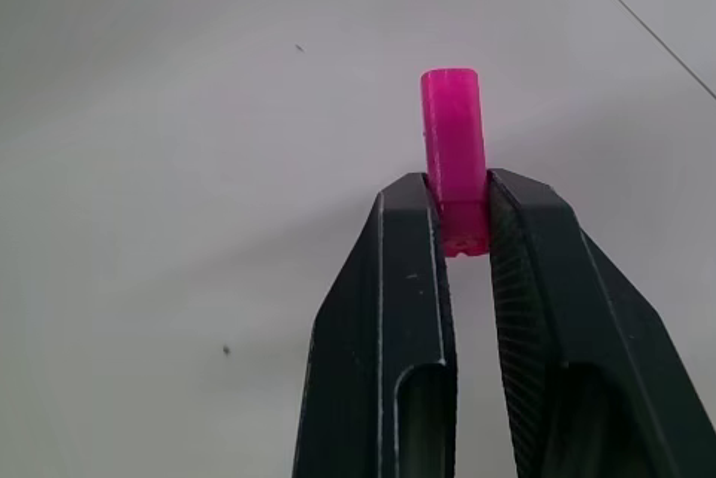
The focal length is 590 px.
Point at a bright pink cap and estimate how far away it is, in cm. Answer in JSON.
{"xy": [448, 90], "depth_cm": 9.9}
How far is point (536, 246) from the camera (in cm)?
7.0
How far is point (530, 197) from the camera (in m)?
0.080
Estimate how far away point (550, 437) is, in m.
0.063
